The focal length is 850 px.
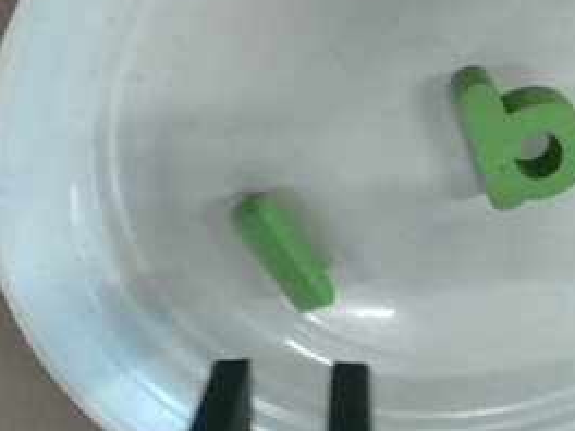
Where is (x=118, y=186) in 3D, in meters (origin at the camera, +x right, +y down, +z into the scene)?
(-0.035, -0.007, 0.183)

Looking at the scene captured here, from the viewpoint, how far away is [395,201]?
7.49 inches

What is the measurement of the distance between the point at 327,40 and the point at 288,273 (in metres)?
0.06

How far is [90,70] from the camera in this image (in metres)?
0.16

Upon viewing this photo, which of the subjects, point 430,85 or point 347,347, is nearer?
point 430,85

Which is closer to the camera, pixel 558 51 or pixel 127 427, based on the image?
pixel 558 51

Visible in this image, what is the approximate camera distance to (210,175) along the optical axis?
18.6 cm

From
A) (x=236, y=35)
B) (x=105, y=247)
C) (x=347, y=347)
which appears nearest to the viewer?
(x=236, y=35)

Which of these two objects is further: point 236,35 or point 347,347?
point 347,347

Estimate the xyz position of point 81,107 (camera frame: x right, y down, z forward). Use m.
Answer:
(-0.040, -0.021, 0.166)

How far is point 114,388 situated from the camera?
20.0 centimetres

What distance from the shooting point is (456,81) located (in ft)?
0.56

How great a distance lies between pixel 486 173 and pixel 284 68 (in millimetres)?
48

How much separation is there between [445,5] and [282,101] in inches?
1.54

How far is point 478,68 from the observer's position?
0.17m

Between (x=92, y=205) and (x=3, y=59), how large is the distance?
0.04 meters

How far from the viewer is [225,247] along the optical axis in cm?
19.6

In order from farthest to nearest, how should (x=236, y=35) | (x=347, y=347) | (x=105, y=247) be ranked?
(x=347, y=347) > (x=105, y=247) > (x=236, y=35)

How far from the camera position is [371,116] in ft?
0.58

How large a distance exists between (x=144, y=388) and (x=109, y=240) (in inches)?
1.51

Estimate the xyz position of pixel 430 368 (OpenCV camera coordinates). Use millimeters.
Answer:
(37, 39, 221)

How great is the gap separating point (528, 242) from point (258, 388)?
76 mm

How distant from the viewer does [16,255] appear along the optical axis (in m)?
0.17
